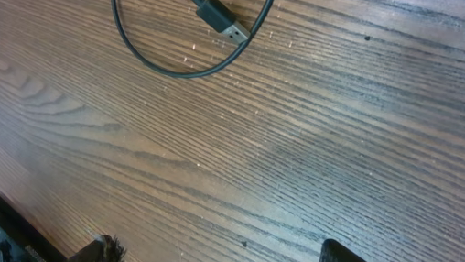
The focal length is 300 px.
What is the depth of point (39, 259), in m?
0.350
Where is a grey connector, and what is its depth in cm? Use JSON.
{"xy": [237, 32], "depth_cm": 16.7}
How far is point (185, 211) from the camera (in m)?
0.231
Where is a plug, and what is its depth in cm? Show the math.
Pixel: (214, 13)
Opposite edges: (202, 2), (245, 40)
Size in pixels = sqrt((245 - 202)^2 + (40 - 2)^2) = 57 px
Physical size ≈ 3.2 cm
Distance from the camera = focal length * physical size / size in pixels = 300 * 3.2 / 57 = 16.8 cm
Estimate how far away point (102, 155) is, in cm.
27.1
